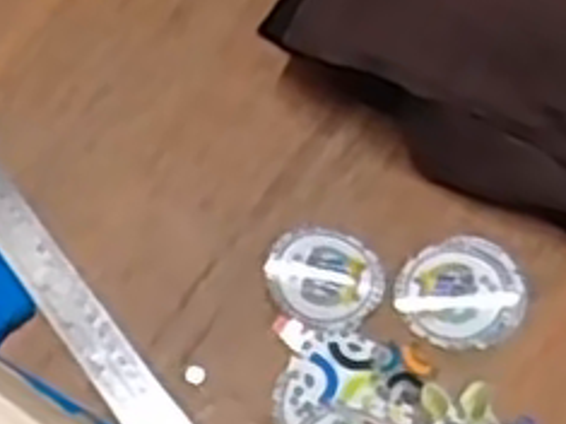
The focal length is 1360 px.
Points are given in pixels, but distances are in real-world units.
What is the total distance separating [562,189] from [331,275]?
0.14 meters

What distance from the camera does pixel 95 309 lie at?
75.0 cm

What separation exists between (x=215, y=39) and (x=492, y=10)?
17.3cm

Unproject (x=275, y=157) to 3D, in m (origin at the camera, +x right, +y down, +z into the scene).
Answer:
(-0.004, -0.031, 0.788)

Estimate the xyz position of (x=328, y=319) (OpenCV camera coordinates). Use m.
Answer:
(0.025, 0.059, 0.758)

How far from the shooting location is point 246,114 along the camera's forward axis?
0.80m

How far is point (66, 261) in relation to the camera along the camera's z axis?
757 mm

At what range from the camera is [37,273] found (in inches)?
29.73

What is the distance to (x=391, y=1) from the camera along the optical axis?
741 mm

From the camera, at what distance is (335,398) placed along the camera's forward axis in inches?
29.06

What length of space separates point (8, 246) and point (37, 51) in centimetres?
12.7

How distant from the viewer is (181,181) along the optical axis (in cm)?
77.1

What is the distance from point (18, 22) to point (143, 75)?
0.09 metres

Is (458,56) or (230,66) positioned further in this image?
(230,66)

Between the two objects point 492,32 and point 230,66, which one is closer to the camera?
point 492,32

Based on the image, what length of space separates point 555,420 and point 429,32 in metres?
0.22

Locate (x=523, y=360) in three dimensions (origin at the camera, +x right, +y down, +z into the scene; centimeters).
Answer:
(13.3, 8.2, 76.4)

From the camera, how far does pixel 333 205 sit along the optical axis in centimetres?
78.3

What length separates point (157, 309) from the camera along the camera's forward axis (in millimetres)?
756

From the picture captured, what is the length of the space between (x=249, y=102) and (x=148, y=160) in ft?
0.23
